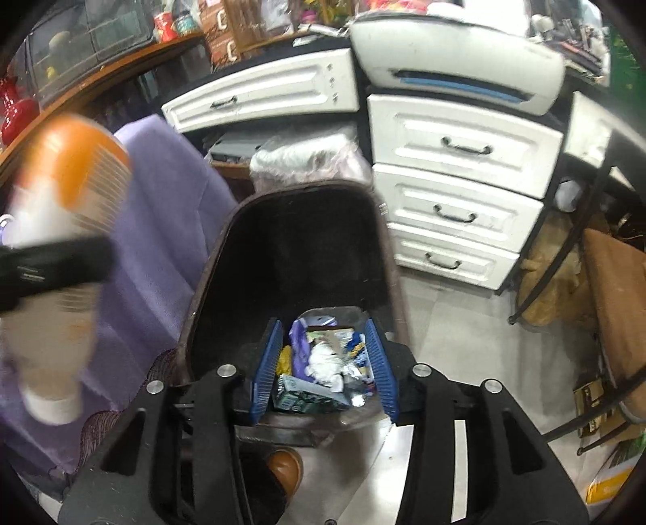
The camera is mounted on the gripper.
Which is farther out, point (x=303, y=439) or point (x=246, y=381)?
point (x=303, y=439)

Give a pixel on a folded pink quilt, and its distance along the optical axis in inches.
Not found.

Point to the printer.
(x=456, y=69)

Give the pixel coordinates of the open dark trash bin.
(x=291, y=250)

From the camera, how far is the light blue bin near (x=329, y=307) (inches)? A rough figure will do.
No light blue bin in this image.

